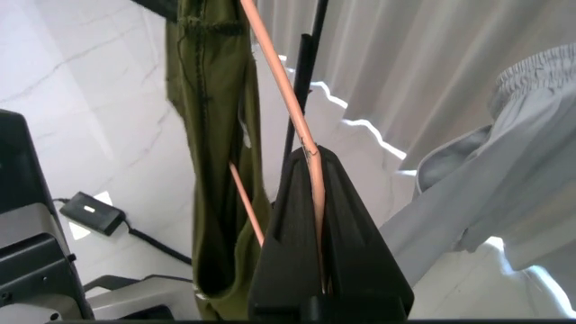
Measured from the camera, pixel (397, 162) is 57.8 inches away.
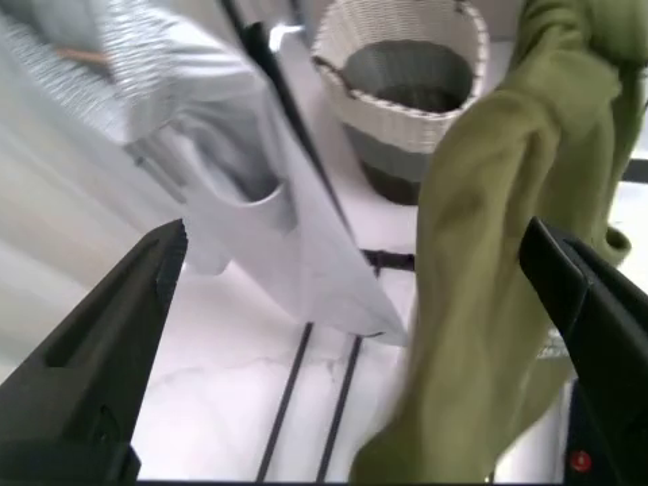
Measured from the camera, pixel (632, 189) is 45.0 inches away.
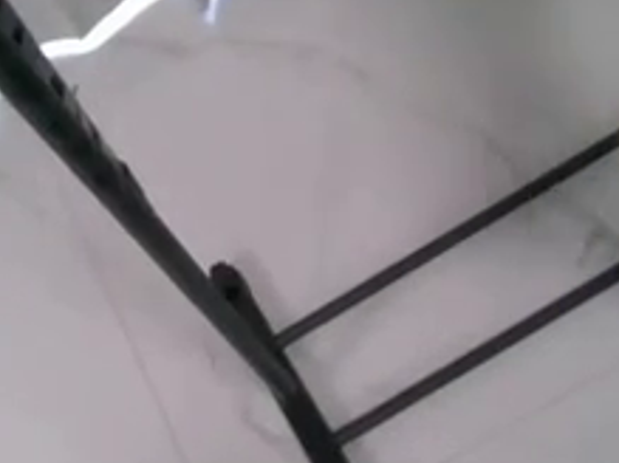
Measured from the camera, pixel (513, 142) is 47.0 inches away.
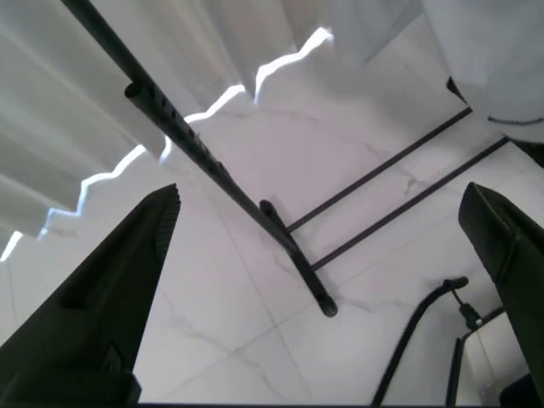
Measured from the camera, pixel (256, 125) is 53.0 inches away.
